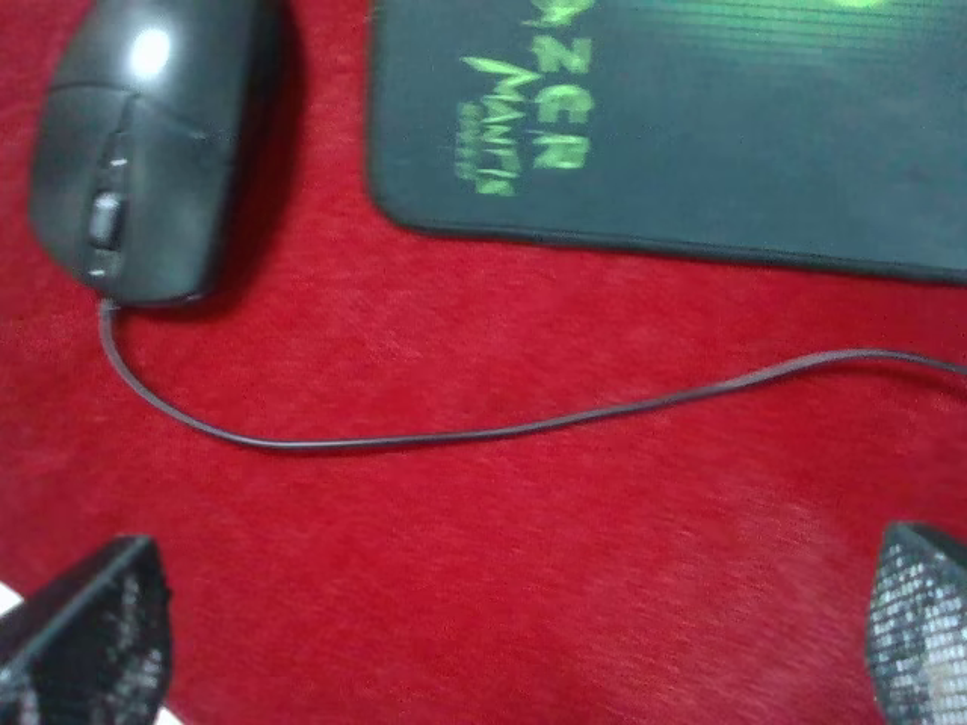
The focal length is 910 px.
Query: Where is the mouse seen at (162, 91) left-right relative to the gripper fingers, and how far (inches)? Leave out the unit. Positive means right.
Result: -3.6
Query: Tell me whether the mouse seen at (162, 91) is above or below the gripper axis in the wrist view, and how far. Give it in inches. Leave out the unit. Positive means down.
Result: -1.9
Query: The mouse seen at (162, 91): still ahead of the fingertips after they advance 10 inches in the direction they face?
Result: no
